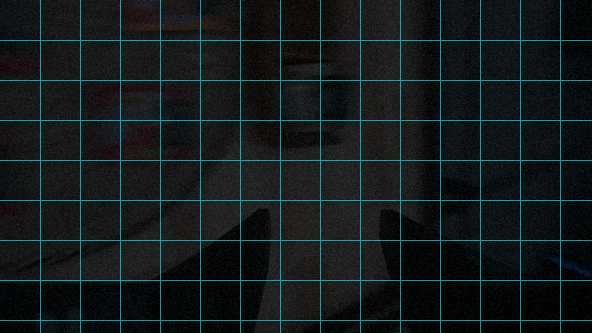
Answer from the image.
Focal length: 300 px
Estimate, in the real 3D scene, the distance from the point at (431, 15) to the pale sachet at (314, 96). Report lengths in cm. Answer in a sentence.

In the real scene, the point at (431, 15) and the pale sachet at (314, 96) are separated by 23.3 cm, point to point.

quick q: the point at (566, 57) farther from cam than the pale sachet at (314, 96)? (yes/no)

Yes.

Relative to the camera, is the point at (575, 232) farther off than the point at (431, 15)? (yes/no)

Yes.

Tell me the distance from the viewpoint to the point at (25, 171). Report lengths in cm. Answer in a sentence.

The distance from the camera to the point at (25, 171) is 22.6 cm.

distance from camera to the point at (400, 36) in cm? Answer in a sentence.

Looking through the camera, the point at (400, 36) is about 38.5 cm away.

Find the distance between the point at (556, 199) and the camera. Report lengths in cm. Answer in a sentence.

The distance between the lens and the point at (556, 199) is 267.8 cm.

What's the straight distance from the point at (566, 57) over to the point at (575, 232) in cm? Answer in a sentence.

The estimated distance from the point at (575, 232) to the point at (566, 57) is 179.3 cm.

